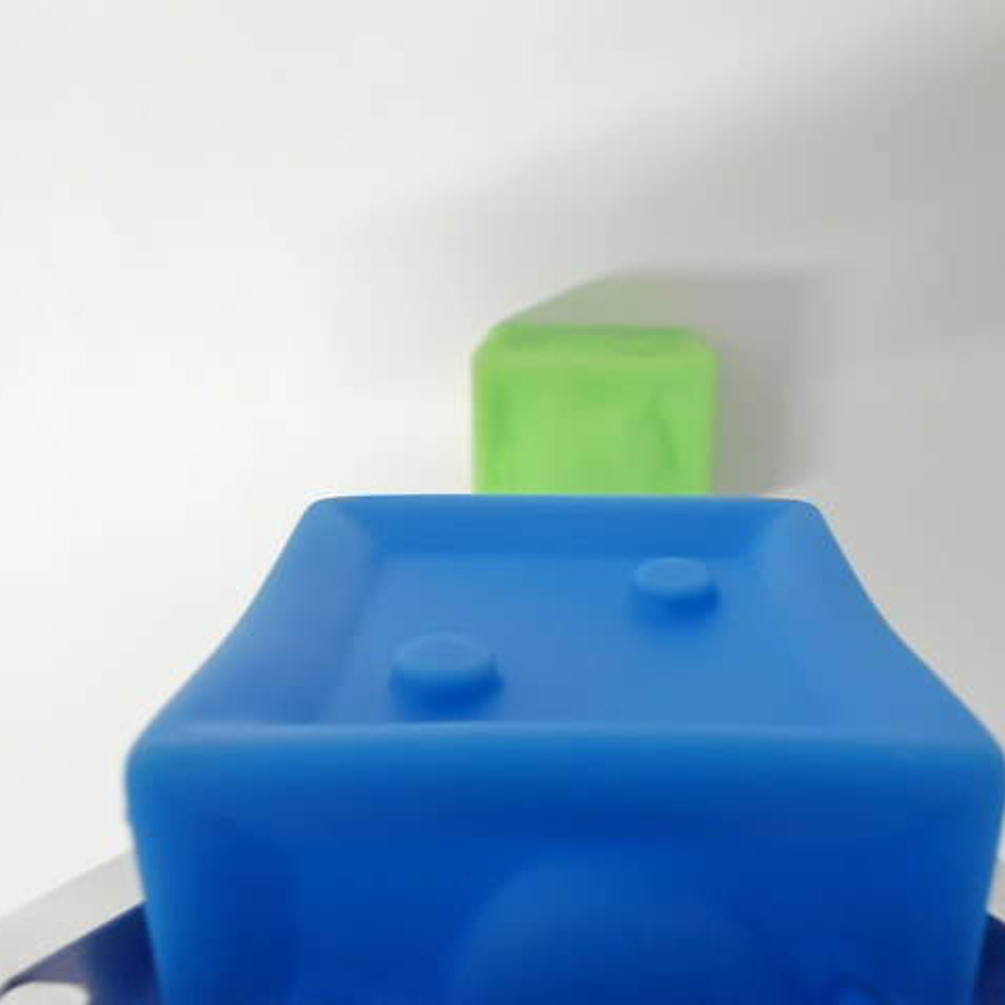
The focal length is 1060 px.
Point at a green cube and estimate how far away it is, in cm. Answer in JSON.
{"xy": [597, 409], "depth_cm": 22.7}
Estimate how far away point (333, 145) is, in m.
0.262
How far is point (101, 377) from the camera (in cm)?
27.9
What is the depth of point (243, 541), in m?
0.291
